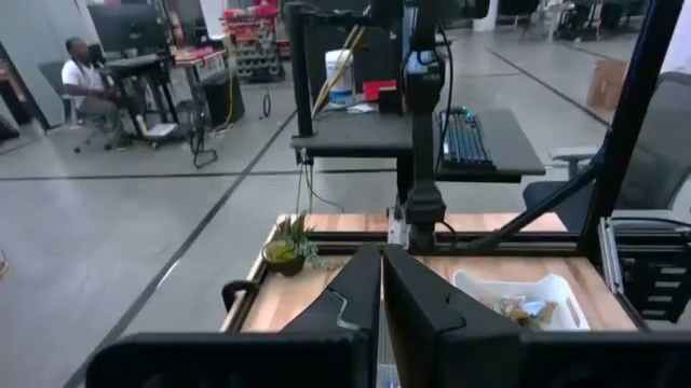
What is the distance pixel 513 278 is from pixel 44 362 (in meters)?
2.147

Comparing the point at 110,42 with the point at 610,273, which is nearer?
the point at 610,273

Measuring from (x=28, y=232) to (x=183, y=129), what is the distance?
1.858 meters

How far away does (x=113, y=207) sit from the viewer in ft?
9.673

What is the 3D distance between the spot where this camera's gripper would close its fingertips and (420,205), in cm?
65.5

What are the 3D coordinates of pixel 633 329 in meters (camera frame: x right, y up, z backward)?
(0.500, -0.232, -0.606)

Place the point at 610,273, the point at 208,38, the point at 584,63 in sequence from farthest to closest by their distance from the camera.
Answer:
the point at 584,63
the point at 208,38
the point at 610,273

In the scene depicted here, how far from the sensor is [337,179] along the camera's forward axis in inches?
120.58

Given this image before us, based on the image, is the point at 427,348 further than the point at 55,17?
No

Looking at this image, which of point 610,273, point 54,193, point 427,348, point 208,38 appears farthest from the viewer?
point 208,38

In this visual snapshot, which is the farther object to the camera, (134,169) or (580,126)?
(134,169)

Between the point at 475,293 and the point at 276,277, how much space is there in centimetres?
42.9

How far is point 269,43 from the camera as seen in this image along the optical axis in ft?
15.791

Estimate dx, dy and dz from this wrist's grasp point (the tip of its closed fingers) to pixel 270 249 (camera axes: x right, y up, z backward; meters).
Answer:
(-0.183, -0.097, -0.667)

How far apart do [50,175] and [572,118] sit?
5.471 metres

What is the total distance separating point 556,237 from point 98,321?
219.8cm

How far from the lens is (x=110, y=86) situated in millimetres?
3878

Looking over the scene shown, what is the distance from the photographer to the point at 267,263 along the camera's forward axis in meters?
0.771

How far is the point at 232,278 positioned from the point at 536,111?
3514 mm

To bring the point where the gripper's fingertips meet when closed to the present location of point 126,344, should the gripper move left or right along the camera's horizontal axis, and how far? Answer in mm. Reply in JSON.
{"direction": "left", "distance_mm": 32}

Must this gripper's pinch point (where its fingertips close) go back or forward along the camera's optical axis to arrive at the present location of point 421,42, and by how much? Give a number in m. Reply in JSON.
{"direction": "forward", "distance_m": 0.528}

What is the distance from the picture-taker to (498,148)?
112.6 cm

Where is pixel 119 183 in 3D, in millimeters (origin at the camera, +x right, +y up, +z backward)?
(-2215, 131, -3352)

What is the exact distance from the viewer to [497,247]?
2.624 ft

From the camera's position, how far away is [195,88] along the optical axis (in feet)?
13.166

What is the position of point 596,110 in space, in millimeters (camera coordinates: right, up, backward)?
(2637, 924, -3678)

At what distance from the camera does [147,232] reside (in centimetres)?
257.4
